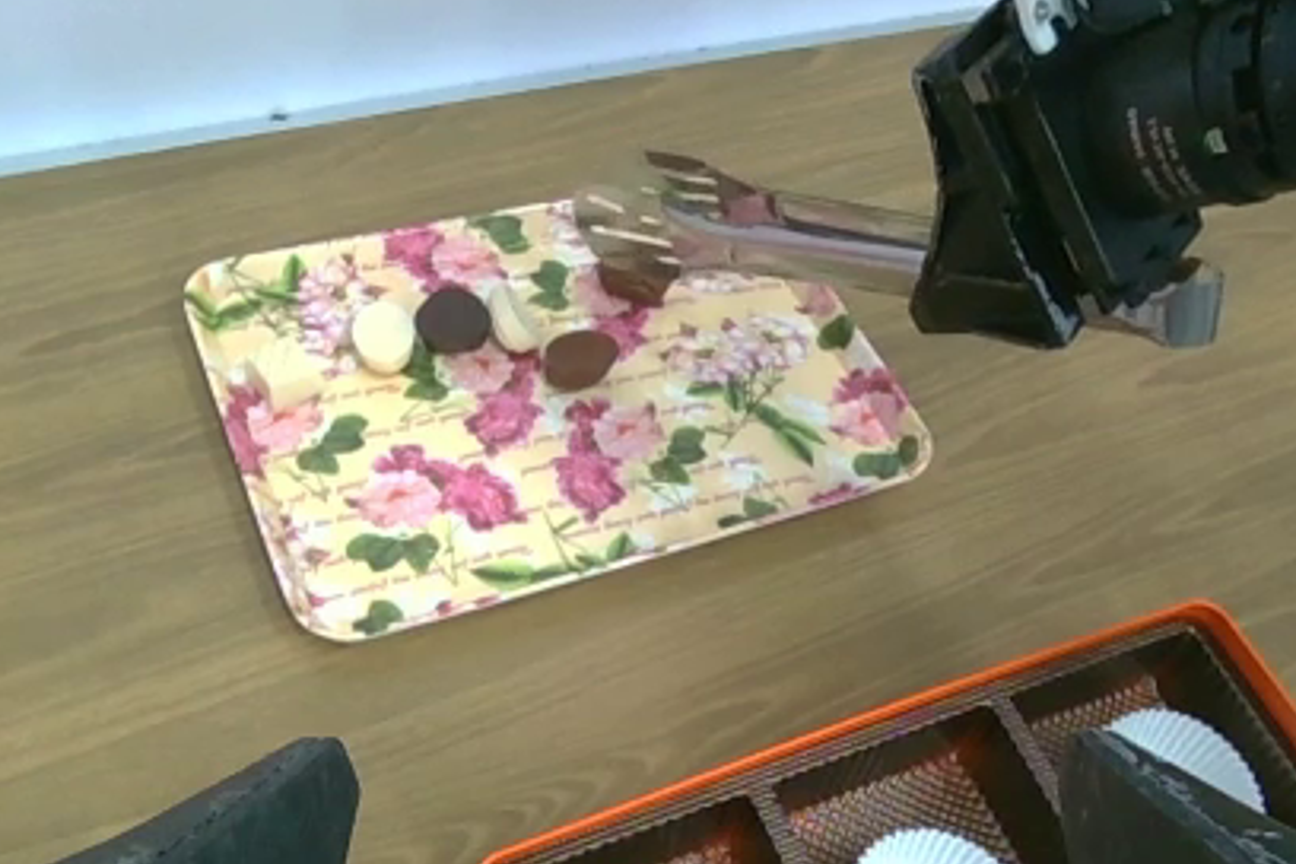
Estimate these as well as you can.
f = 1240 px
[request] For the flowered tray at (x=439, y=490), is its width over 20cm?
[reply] yep
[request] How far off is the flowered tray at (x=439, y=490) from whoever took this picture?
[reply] Depth: 52.3cm.
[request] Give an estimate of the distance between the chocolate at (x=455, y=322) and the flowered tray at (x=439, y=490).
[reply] I'd say 8.5cm.
